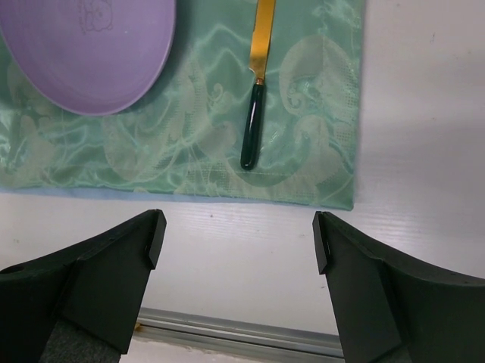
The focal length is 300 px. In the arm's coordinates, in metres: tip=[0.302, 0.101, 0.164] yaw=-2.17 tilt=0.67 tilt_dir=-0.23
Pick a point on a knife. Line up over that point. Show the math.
Knife: at (255, 113)
Spot straight below the gripper: (285, 162)
Gap right in the image ≈ -0.028 m
Gap up in the image ≈ 0.045 m
Image right, in the arm's axes = (cos(yaw), sin(yaw)) = (cos(-2.17), sin(-2.17)) = (-0.564, -0.826)
Image up, in the arm's axes = (-sin(yaw), cos(yaw)) = (0.826, -0.564)
Move = gap right × image right + gap up × image up = -0.028 × (-0.564, -0.826) + 0.045 × (0.826, -0.564) = (0.053, -0.002) m
Goal = tip + move = (0.302, 0.101) + (0.053, -0.002) = (0.355, 0.099) m
Distance to move = √(0.053² + (-0.002)²) = 0.053 m
Lined up before moving (within 0.02 m)? 0.053 ≥ 0.02, so no
